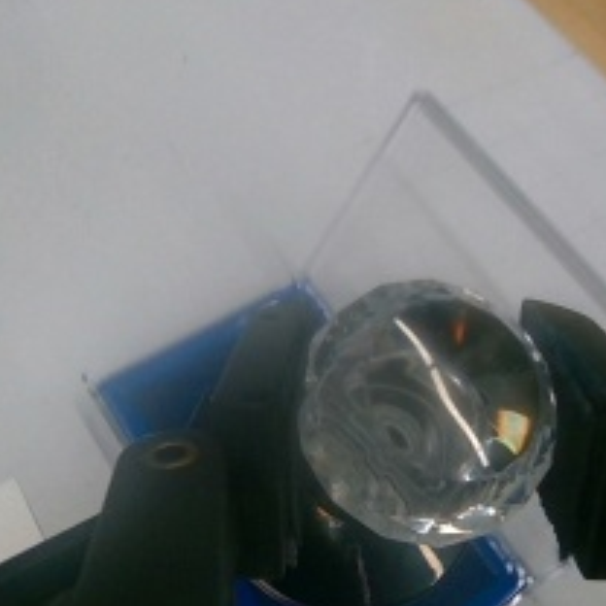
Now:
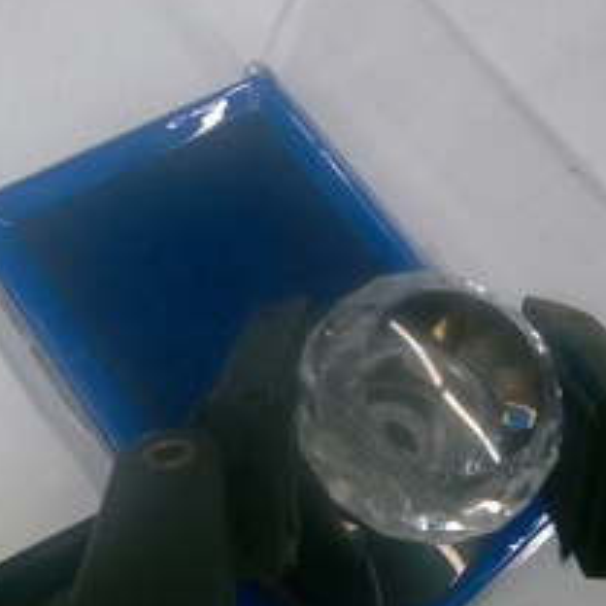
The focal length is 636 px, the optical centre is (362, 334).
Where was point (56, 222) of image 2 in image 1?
[161, 392]
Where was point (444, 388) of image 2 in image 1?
moved
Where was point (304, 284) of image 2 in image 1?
hidden
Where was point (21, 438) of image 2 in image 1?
hidden
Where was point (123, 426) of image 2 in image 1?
hidden
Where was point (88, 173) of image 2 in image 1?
[183, 356]
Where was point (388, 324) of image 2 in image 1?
moved
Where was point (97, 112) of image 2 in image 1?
[185, 301]
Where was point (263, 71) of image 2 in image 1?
[303, 278]
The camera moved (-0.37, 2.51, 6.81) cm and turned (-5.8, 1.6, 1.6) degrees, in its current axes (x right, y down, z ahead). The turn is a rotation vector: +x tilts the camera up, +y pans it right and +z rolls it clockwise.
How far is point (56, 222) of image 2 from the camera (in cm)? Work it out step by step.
Match in image 1: (161, 392)
Lens distortion: small
Corrected for the turn = (161, 392) rotated by (5.8, -1.6, -1.6) degrees = (143, 334)
Parallax in y = 334 - 222 = 112 px
Pixels from centre = 334 - 334 = 0 px
Depth = (focal length · move down - pixels from centre · move ahead) / parallax = (636 · 2.51 - 0 · 6.81) / 112 = (1596.36 - 0) / 112 = 1596.36 / 112 = 14.3 cm
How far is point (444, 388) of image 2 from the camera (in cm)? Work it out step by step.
Match in image 1: it moved, so can't triangulate
Depth by eye ≈ 8.4 cm
